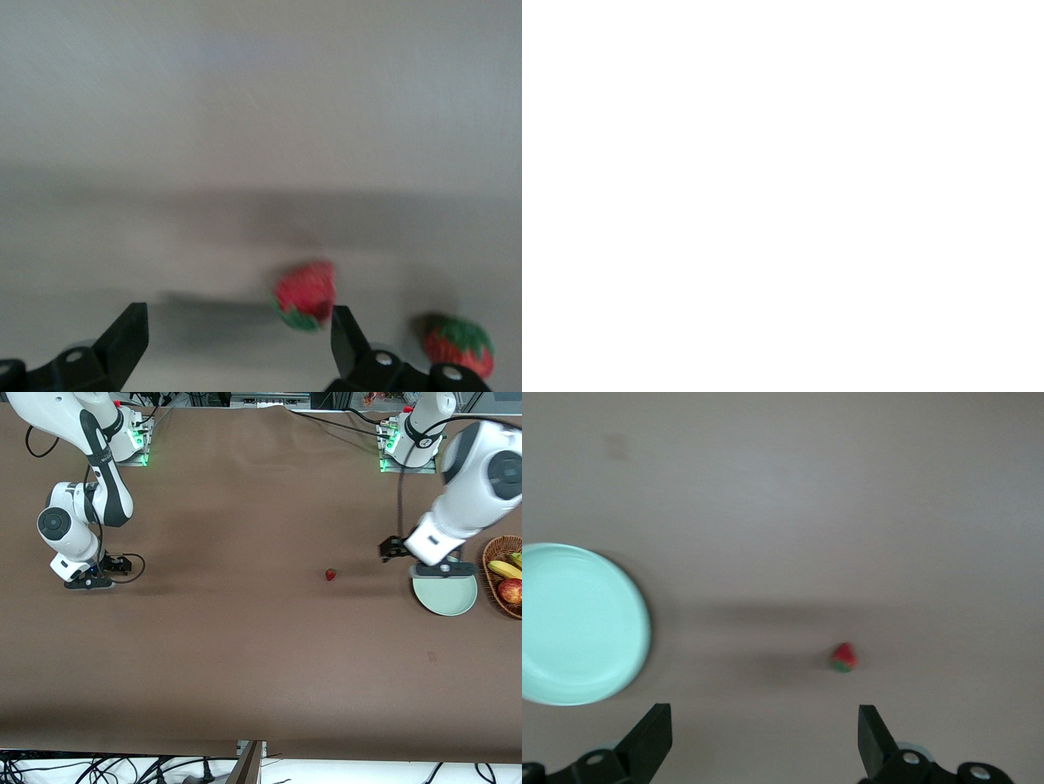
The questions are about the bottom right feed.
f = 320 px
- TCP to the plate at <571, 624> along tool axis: 0.232 m
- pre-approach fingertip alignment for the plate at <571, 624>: Left by 0.261 m, then up by 0.000 m
